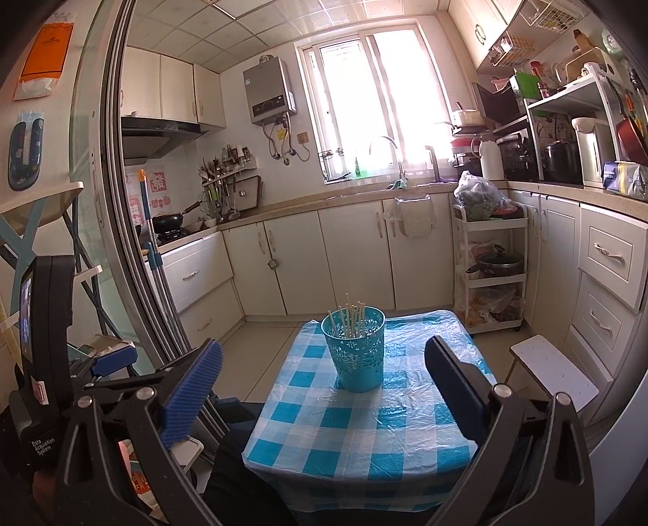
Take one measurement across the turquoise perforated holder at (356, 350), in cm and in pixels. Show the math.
Physical size ≈ 10.7 cm
Edge pixels: (331, 354), (384, 346)
Apparent size = sqrt((384 - 331)^2 + (354 - 346)^2) = 54 px
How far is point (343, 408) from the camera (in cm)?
45.8
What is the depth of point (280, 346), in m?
1.482
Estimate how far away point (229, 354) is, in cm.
147.5
